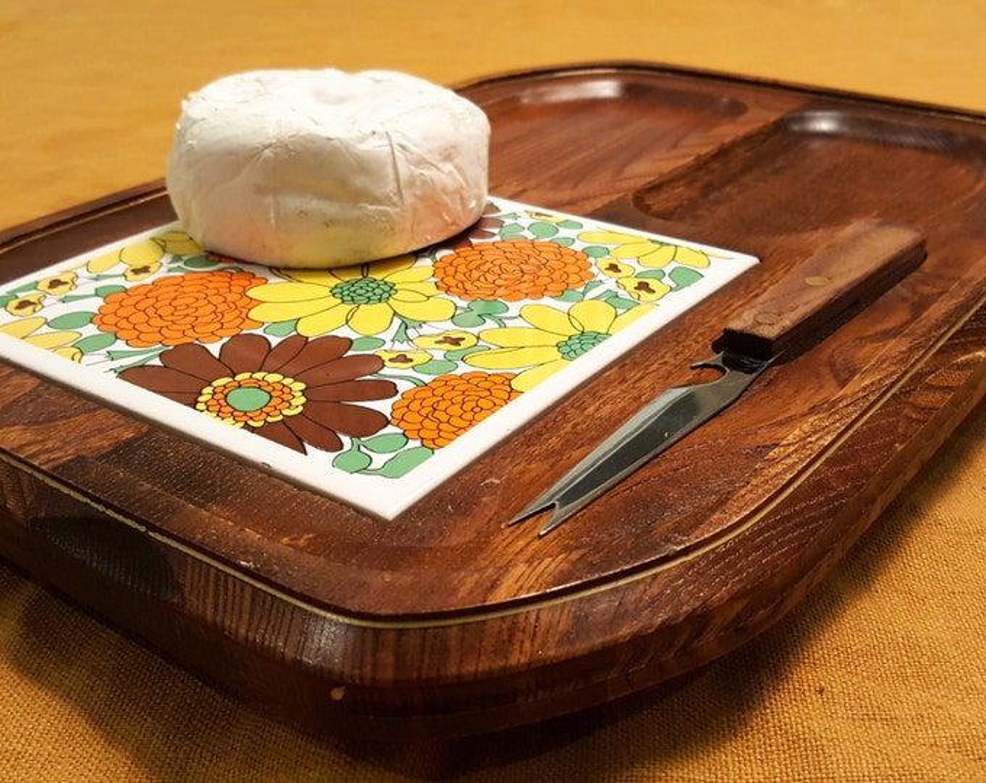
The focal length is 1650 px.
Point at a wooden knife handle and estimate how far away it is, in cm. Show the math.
Position in the image: (825, 289)
Edges: (727, 351), (917, 229)
Apparent size = sqrt((917 - 727)**2 + (351 - 229)**2) = 226 px
True size ~ 6.4 cm
Depth = focal length * true size / apparent size = 1650 * 6.4 / 226 = 46.7 cm
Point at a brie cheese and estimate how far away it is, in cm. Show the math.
Position in the image: (326, 166)
Edges: (167, 171), (486, 163)
Apparent size = sqrt((486 - 167)**2 + (171 - 163)**2) = 319 px
True size ~ 9.7 cm
Depth = focal length * true size / apparent size = 1650 * 9.7 / 319 = 50.2 cm
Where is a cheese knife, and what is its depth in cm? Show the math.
Position in the image: (747, 355)
Edges: (512, 524), (912, 228)
Apparent size = sqrt((912 - 512)**2 + (524 - 228)**2) = 498 px
True size ~ 13.6 cm
Depth = focal length * true size / apparent size = 1650 * 13.6 / 498 = 45.1 cm
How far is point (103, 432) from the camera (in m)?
0.418
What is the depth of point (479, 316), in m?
0.473
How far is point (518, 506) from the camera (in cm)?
39.5
